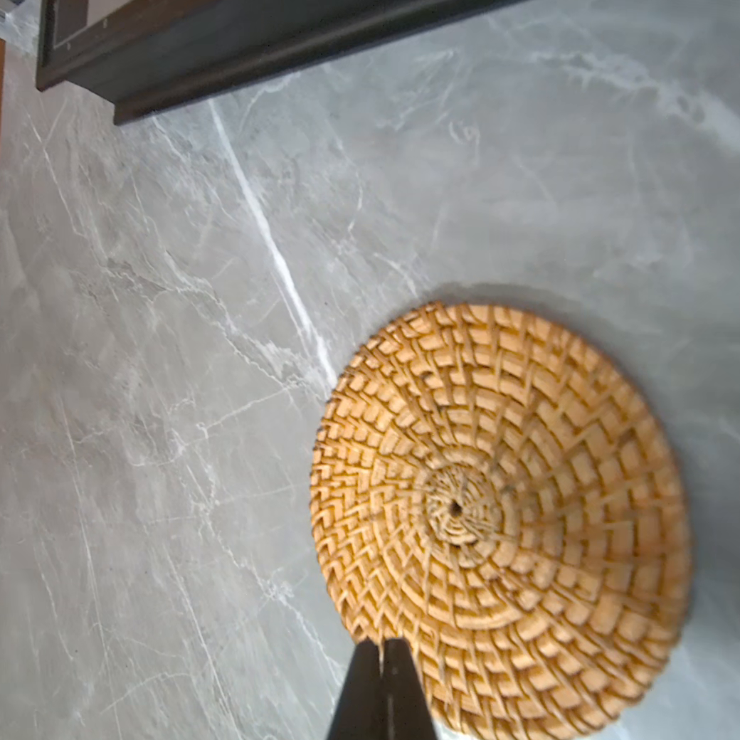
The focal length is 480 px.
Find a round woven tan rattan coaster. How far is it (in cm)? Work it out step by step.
Pixel: (499, 514)
Endpoints: (389, 637), (633, 389)
Apparent size = √((633 - 389)² + (637 - 389)²) = 348 px
True size ≈ 9.3 cm
Distance = focal length · true size / apparent size = 480 · 9.3 / 348 = 12.8 cm
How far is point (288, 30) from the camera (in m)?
0.162
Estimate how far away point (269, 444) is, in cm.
18.3
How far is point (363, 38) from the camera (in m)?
0.155
